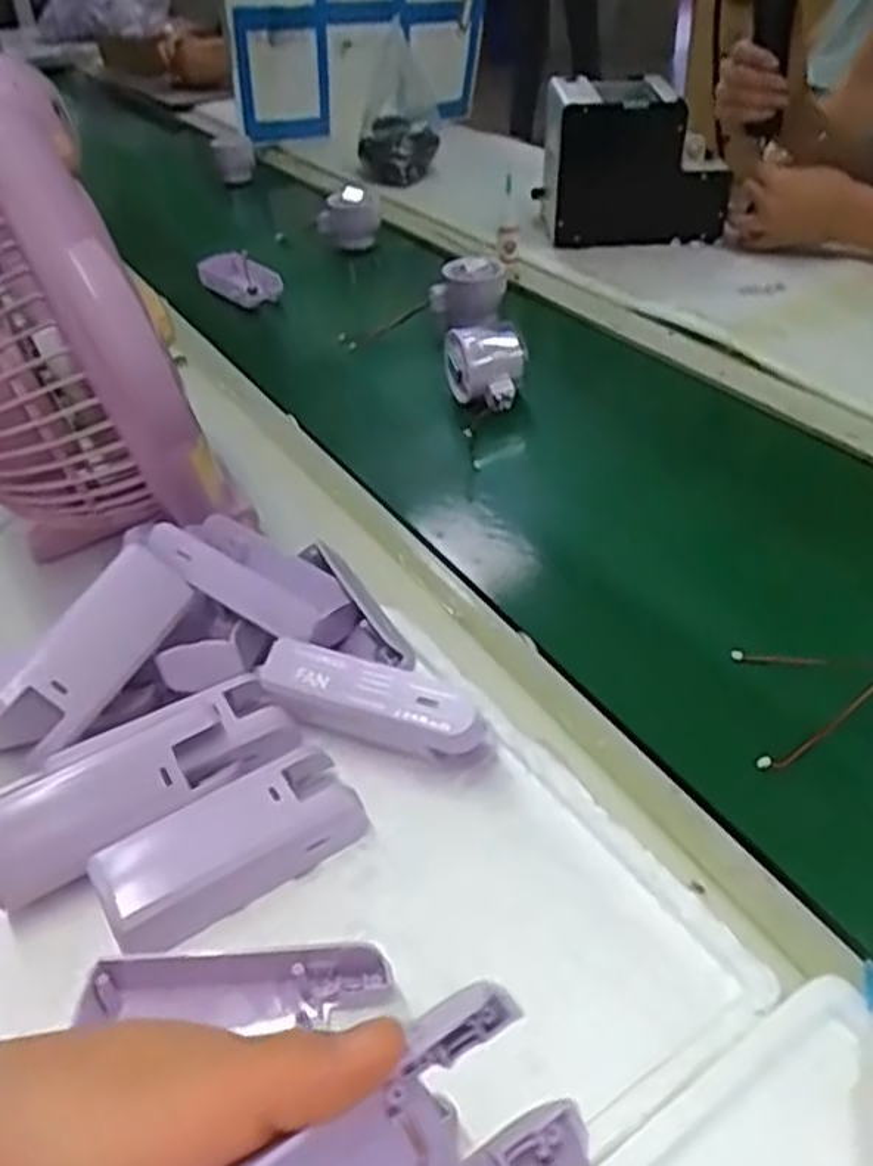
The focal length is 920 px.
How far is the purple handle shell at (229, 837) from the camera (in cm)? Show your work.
Opposite edges: (107, 920), (350, 787)
Actual size ~ 11.6 cm
Size in the image = sqrt((350 - 107)**2 + (920 - 787)**2) = 277 px
Depth = focal length * actual size / size in the image = 920 * 11.6 / 277 = 38.5 cm
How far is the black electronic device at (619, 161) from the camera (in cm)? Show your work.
Opposite edges: (532, 189), (728, 189)
Actual size ~ 20.6 cm
Size in the image = 728 - 532 = 196 px
Depth = focal length * actual size / size in the image = 920 * 20.6 / 196 = 96.7 cm
